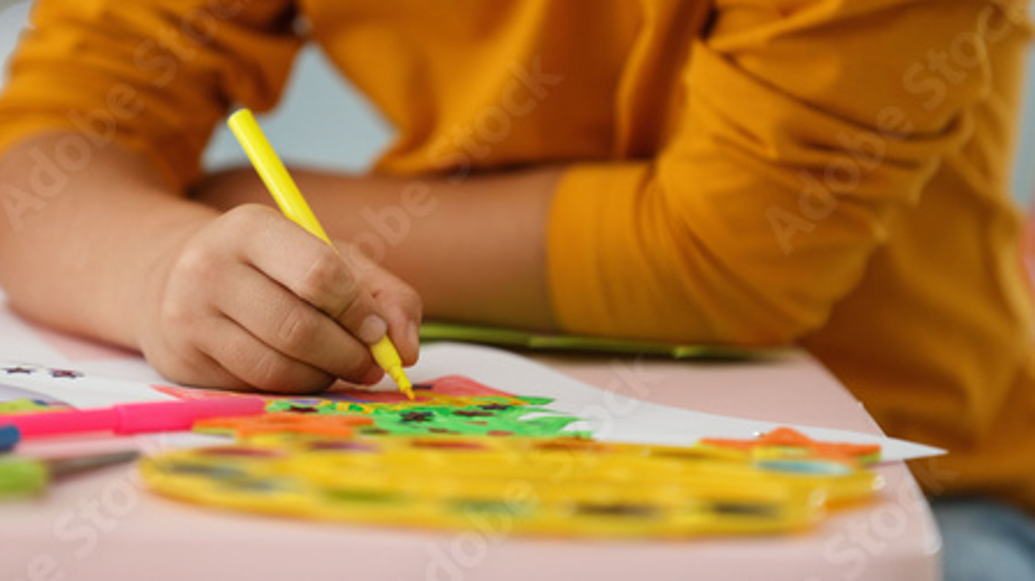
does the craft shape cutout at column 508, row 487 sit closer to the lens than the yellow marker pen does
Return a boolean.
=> True
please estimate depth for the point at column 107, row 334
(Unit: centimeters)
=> 82.0
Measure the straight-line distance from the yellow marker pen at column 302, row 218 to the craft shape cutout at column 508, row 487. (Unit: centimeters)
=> 21.6
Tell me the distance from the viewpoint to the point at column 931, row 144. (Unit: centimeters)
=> 85.6
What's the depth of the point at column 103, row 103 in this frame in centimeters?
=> 97.5
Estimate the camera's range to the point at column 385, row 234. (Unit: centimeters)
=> 90.0
